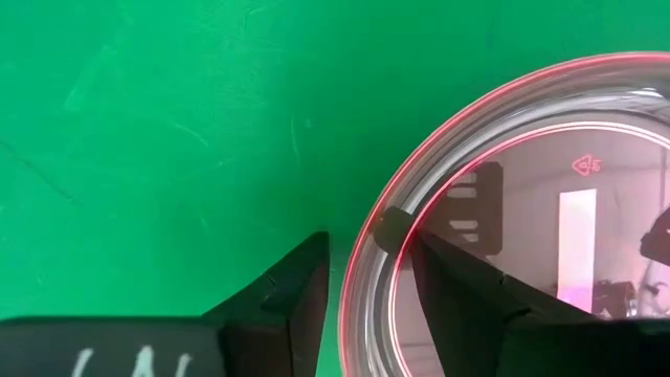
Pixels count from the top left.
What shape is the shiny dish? Round, with a curved rim
Please tell me the depth of the pink plate located at (544, 230) as seen from the camera. Use centimetres. Round it. Don't use digits. Twelve centimetres
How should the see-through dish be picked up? Grip it gently by the rim, as it may be slippery or breakable.
is pixel (406, 130) further away than 5.8 centimetres from cam Yes
Check: pixel (38, 142) nearer than 5.3 centimetres to camera? No
How much is the distance from the pink plate located at (544, 230) to pixel (270, 104) in centimetres? Round it. Don't use digits. Ten centimetres
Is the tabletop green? Yes, it's green.
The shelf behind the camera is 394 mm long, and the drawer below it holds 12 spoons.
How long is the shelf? 394 mm
